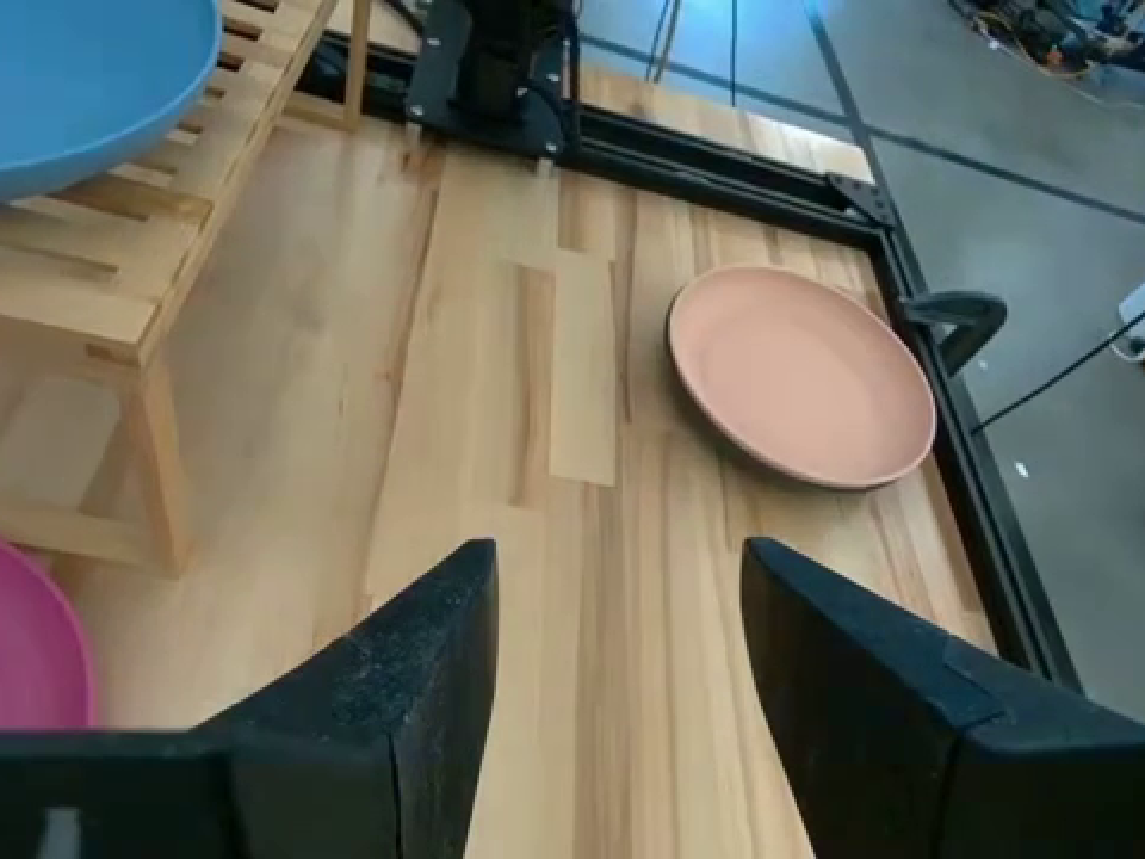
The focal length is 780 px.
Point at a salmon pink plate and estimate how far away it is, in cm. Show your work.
Pixel: (802, 378)
Edges: (672, 304), (927, 450)
Apparent size = √((927 - 672)² + (450 - 304)²) = 294 px
Real size ≈ 19.8 cm
Distance = focal length × real size / apparent size = 780 × 19.8 / 294 = 52.5 cm
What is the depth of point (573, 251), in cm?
58.3
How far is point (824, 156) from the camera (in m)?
0.766
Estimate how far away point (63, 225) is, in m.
0.249
